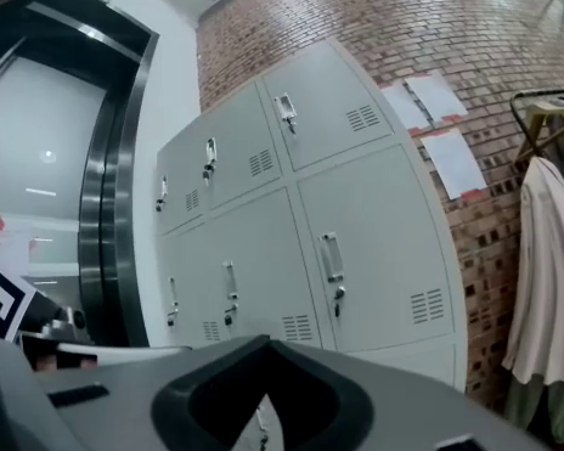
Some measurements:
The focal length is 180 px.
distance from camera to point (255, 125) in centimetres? 53.0 cm
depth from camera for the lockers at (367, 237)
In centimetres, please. 36.7 cm
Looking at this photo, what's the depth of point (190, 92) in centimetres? 129.0 cm
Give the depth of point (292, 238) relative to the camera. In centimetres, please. 43.4 cm
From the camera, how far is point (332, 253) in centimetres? 39.2 cm
